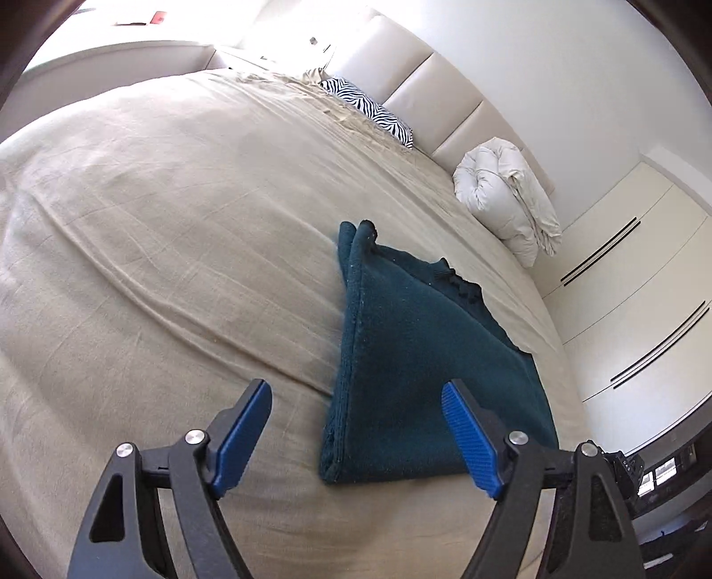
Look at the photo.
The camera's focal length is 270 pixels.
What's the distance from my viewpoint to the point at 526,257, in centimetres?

Approximately 131.2 cm.

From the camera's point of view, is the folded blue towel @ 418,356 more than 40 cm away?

no

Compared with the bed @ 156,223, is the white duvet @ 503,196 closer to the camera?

no

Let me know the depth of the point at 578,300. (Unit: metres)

Approximately 1.694 m.

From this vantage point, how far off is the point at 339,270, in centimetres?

The point at 339,270 sits about 24.8 cm away.

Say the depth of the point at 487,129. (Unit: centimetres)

It's 134.8 cm away.

